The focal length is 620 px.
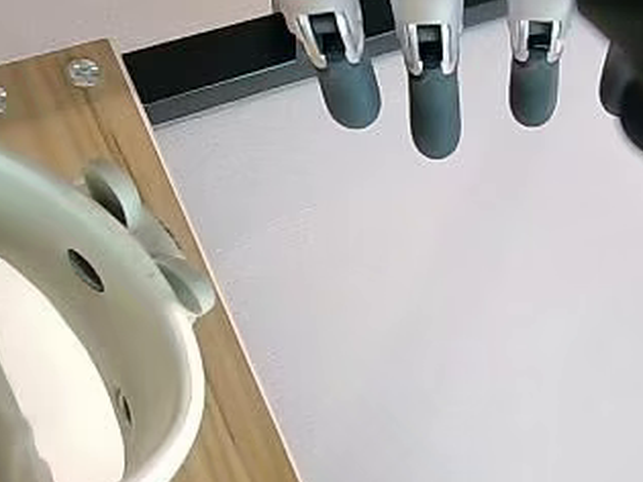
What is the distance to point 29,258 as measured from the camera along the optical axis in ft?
0.471

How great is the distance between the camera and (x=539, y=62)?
6.39 inches

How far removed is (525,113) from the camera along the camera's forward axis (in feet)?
0.628

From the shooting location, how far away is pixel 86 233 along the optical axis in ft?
0.450

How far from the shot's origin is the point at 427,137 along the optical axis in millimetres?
202
